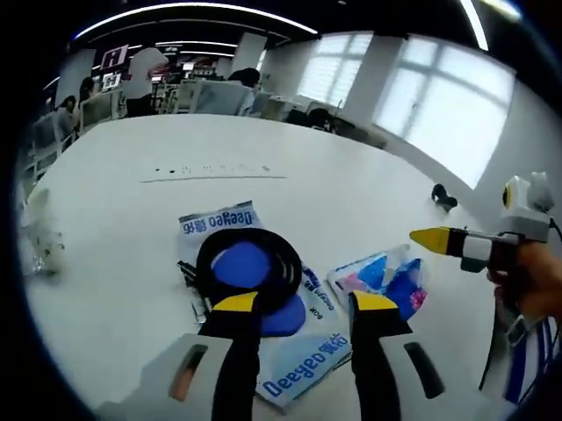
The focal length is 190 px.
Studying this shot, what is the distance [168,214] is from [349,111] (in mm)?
3138

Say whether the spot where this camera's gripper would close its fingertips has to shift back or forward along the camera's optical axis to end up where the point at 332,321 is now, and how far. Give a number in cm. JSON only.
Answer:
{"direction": "forward", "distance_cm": 3.7}

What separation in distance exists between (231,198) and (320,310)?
20.2 centimetres

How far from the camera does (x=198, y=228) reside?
0.187m

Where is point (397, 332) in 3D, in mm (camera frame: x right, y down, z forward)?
(44, 52, 63)

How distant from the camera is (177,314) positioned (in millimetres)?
121

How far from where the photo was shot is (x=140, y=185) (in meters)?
0.220

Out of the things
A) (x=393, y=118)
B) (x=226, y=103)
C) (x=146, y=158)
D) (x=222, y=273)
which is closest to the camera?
(x=222, y=273)

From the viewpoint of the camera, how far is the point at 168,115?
1.841 ft

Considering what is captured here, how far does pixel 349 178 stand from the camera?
0.501m

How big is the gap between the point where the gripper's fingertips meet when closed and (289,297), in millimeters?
49

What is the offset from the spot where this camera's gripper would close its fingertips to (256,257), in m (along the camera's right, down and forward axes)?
(-0.043, -0.007, 0.066)

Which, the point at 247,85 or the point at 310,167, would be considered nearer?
the point at 310,167

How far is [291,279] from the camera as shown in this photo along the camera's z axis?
0.579 feet

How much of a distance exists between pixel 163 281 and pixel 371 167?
74.0cm

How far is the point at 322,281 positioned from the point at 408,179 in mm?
868

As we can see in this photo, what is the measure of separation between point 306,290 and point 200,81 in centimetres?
134.3

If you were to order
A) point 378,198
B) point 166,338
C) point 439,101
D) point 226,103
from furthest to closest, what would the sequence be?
point 439,101 > point 226,103 > point 378,198 > point 166,338

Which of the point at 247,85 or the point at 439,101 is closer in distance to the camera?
the point at 247,85

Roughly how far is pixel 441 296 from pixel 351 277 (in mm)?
208

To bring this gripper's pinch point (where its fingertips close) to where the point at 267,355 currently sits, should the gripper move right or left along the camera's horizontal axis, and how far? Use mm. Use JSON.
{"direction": "left", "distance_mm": 24}

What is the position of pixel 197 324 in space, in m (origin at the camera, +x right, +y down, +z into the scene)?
(-0.089, 0.093, 0.123)

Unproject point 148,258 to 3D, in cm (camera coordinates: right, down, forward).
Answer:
(-16.3, 4.5, 14.7)

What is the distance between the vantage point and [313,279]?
0.653 feet

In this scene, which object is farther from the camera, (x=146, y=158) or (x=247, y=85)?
(x=247, y=85)

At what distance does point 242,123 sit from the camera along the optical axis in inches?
25.78

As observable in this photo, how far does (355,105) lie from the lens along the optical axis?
99.76 inches
